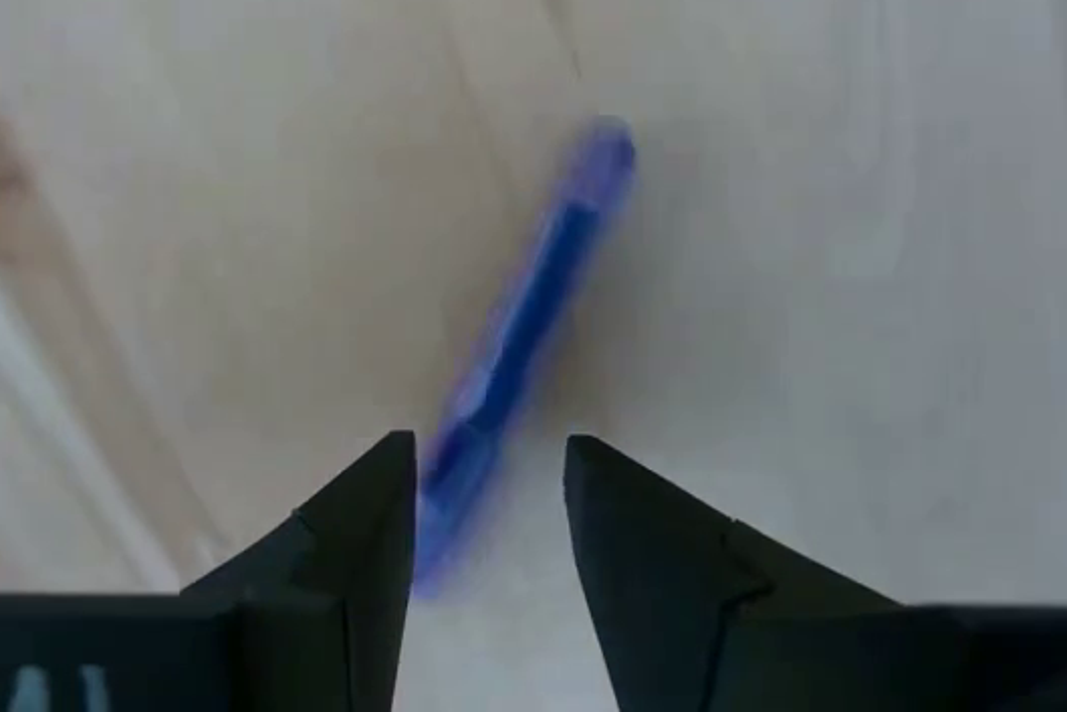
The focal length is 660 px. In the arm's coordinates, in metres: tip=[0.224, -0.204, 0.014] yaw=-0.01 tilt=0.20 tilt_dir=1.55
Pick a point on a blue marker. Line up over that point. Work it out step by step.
Blue marker: at (511, 349)
Where the gripper would land: (496, 450)
Offset right in the image: about 0.002 m
Offset up in the image: about 0.018 m
Image right, in the arm's axes = (cos(yaw), sin(yaw)) = (cos(-0.01), sin(-0.01)) = (1.000, -0.010)
Image up, in the arm's axes = (-sin(yaw), cos(yaw)) = (0.010, 1.000)
Move = offset right * image right + offset up * image up = 0.002 * (1.000, -0.010) + 0.018 * (0.010, 1.000) = (0.002, 0.018) m
Goal = tip + move = (0.224, -0.204) + (0.002, 0.018) = (0.226, -0.186) m
Distance to move = sqrt(0.002^2 + 0.018^2) = 0.018 m
Lined up to begin with (within 0.02 m)? 0.018 < 0.02, so yes
